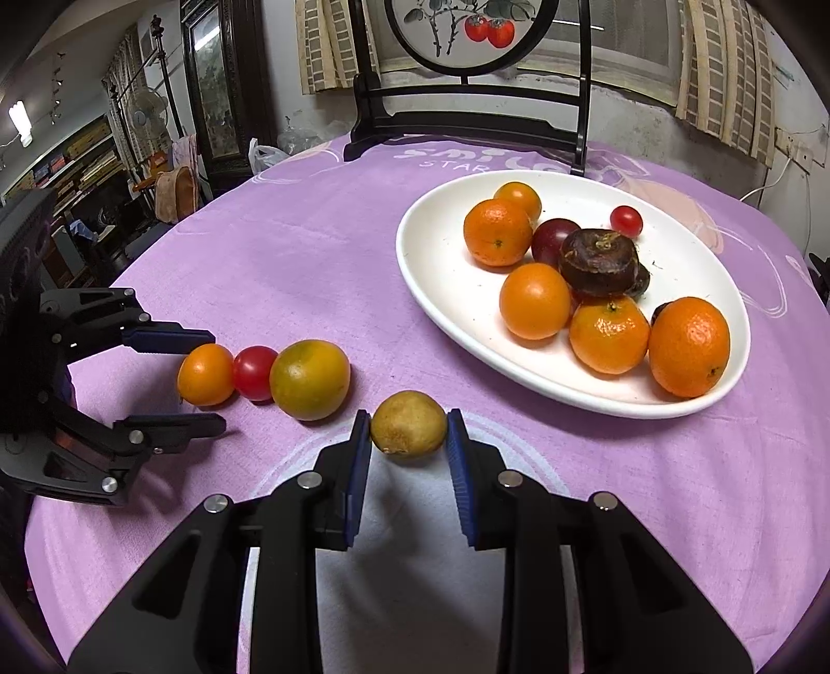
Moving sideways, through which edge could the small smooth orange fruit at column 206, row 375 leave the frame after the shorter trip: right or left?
left
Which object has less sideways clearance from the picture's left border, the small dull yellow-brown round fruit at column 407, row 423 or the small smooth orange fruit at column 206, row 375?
the small smooth orange fruit
